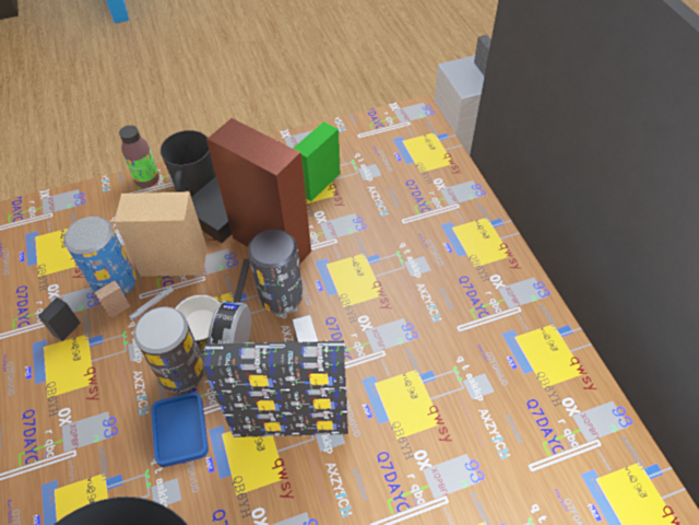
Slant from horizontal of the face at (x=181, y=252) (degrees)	90
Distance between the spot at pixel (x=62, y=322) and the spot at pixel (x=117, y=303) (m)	0.076
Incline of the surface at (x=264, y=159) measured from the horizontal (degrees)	0
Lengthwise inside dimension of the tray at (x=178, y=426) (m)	0.079
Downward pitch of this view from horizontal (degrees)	54
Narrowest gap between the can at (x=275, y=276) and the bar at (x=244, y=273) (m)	0.026
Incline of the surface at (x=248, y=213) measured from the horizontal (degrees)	90
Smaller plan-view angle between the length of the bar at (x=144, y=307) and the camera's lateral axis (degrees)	45
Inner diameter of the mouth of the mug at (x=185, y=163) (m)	0.079
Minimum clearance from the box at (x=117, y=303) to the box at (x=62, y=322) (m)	0.038
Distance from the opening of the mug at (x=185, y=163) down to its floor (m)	0.075
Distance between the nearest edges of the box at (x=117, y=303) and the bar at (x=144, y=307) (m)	0.014
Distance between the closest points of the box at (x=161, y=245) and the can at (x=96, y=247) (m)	0.006
